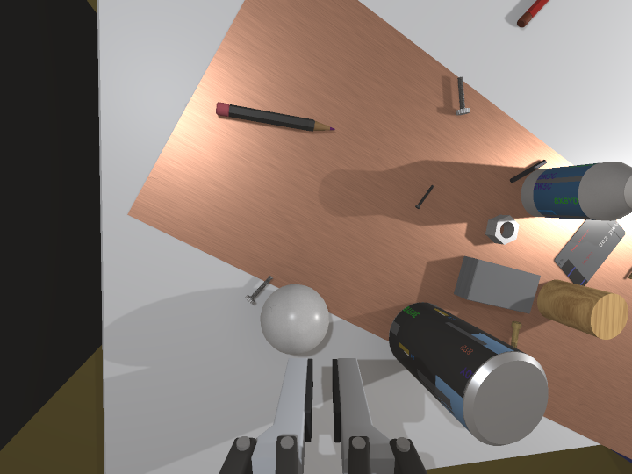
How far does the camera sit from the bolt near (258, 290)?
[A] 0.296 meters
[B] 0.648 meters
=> A
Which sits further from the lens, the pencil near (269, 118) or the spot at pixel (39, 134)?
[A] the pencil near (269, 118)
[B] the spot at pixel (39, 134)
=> B
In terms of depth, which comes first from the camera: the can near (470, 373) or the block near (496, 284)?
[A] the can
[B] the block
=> A
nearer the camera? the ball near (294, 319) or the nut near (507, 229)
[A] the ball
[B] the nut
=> A
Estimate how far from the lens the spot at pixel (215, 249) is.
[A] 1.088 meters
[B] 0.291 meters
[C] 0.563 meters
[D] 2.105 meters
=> B
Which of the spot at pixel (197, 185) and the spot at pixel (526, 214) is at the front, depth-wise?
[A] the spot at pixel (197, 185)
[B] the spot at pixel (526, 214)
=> A
